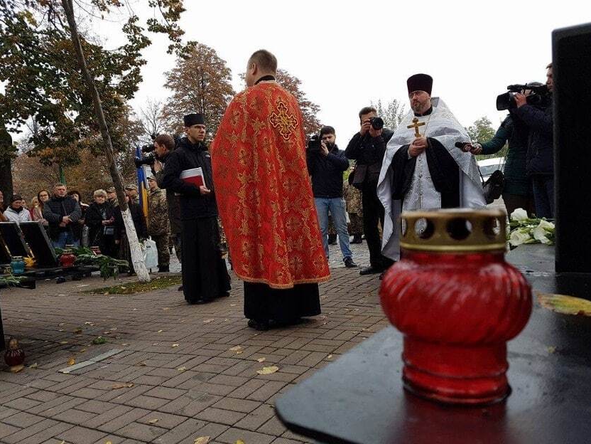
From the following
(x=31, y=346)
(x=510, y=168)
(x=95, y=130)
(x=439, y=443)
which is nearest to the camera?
(x=439, y=443)

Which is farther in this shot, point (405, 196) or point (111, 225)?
point (111, 225)

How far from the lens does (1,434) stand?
2.54 metres

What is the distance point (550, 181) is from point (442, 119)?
4.05 feet

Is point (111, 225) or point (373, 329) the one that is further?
point (111, 225)

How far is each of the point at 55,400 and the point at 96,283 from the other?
6.76 meters

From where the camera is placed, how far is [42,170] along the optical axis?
40.3m

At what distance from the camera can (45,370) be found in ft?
11.9

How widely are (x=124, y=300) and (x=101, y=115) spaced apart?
354 centimetres

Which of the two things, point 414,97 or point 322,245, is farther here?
point 414,97

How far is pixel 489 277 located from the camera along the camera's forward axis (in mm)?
601

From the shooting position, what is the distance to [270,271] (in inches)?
150

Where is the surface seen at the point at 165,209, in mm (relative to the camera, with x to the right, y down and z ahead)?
(-2771, -266, 10053)

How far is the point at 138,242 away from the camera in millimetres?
8545

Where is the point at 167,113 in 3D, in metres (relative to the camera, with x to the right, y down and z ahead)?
(-9.03, -7.67, 33.31)

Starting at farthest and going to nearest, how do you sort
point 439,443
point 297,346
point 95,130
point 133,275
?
point 95,130 > point 133,275 > point 297,346 > point 439,443

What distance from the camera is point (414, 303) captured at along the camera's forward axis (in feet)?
2.06

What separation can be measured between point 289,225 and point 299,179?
402 mm

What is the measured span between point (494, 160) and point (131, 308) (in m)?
16.6

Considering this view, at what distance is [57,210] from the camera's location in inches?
439

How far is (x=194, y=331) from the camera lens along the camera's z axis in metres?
4.34

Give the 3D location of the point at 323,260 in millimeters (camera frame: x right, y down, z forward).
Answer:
(242, 334, 4059)

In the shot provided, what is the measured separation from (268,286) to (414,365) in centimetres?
333
